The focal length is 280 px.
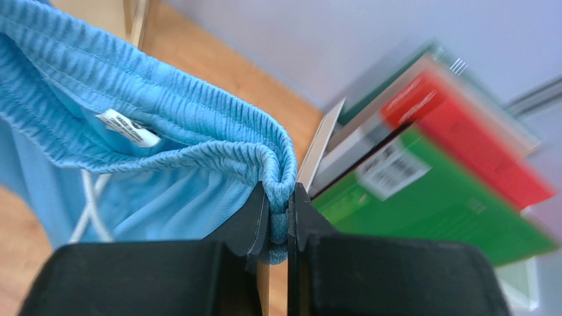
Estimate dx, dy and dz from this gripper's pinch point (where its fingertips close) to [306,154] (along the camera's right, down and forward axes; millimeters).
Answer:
(65, -23, 476)

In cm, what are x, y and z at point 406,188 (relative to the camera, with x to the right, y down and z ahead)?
(16.1, 3.9, 35.2)

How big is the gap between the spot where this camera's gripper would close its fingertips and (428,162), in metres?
0.246

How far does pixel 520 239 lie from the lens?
35.0 centimetres

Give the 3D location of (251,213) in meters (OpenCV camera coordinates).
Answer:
(-0.009, 0.020, 0.101)

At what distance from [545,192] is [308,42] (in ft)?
1.527

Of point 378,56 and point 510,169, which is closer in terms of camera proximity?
point 510,169

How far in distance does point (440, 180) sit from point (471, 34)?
291mm

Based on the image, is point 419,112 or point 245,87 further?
point 245,87

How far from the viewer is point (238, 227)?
0.288 feet

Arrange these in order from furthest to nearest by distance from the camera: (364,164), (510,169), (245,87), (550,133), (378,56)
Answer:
(245,87), (378,56), (550,133), (510,169), (364,164)

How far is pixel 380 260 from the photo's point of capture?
0.033m

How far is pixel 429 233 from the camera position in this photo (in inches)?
15.14

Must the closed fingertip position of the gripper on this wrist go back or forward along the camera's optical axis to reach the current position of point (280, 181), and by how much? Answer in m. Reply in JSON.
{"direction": "back", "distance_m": 0.018}

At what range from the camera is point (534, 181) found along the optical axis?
385mm

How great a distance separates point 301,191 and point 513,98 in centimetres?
57.7

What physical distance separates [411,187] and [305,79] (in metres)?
0.398

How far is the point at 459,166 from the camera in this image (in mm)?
319

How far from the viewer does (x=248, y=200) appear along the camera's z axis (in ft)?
0.375

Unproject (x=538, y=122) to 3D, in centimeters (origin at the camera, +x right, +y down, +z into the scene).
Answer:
(43.7, -5.8, 46.9)

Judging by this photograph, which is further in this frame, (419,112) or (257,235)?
(419,112)

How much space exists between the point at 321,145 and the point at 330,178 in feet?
0.240

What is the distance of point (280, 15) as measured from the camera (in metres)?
0.568

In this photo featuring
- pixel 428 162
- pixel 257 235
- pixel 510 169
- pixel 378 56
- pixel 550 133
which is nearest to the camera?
pixel 257 235

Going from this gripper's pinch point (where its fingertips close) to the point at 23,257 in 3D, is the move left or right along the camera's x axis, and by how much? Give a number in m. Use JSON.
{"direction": "left", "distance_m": 0.337}

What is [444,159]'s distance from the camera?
317mm

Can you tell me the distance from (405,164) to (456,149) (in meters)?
0.128
